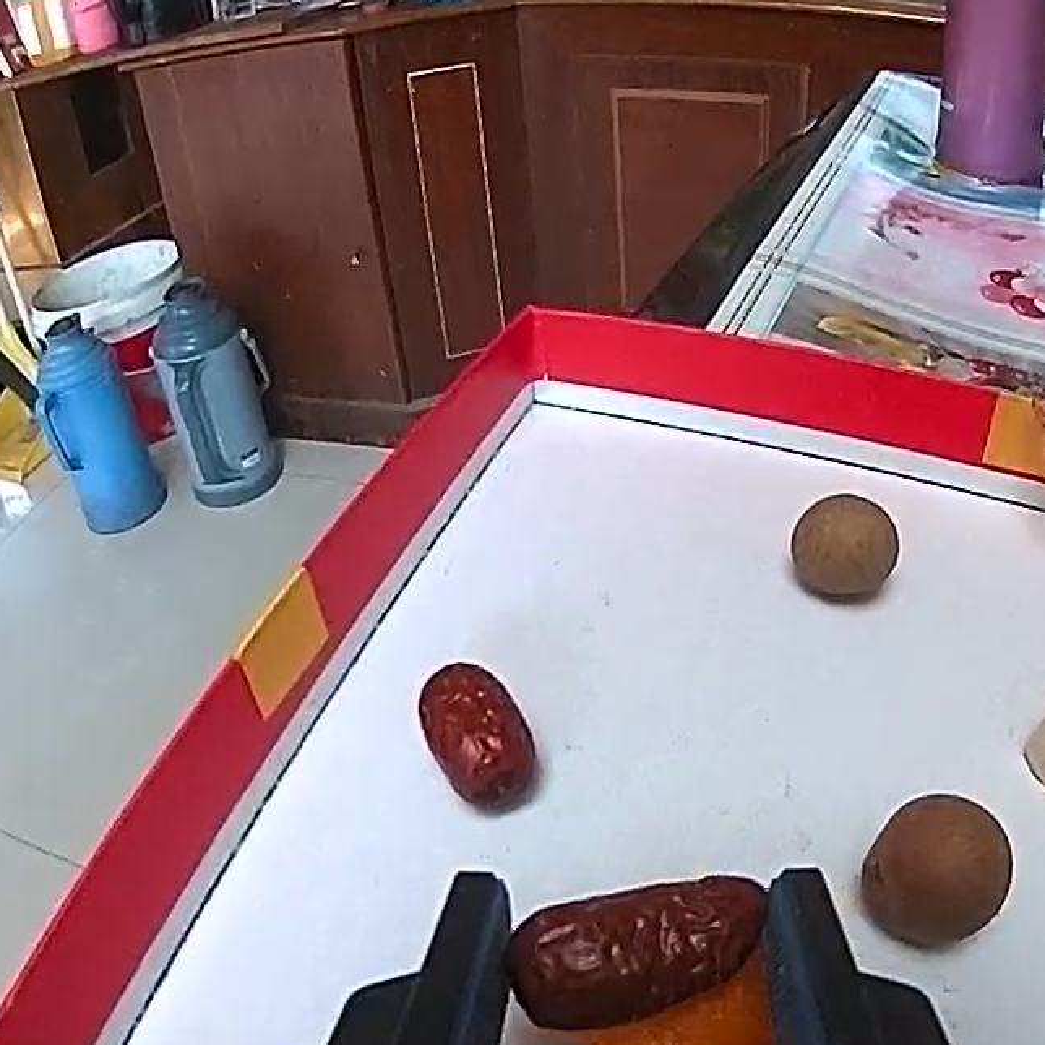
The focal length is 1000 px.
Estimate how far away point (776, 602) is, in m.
0.216
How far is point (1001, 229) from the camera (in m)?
0.420
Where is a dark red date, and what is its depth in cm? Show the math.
Position in the image: (474, 729)
Edge pixels: (438, 669), (517, 799)
Size in the image = sqrt((517 - 438)^2 + (799 - 669)^2) = 152 px
Actual size: about 2.7 cm
Depth = focal length * actual size / size in the image = 1000 * 2.7 / 152 = 17.8 cm
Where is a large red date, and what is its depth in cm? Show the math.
Position in the image: (627, 956)
Edge pixels: (628, 891), (652, 1012)
Size in the image = sqrt((652 - 628)^2 + (1012 - 891)^2) = 123 px
Actual size: about 1.5 cm
Depth = focal length * actual size / size in the image = 1000 * 1.5 / 123 = 12.2 cm
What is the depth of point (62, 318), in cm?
138.3
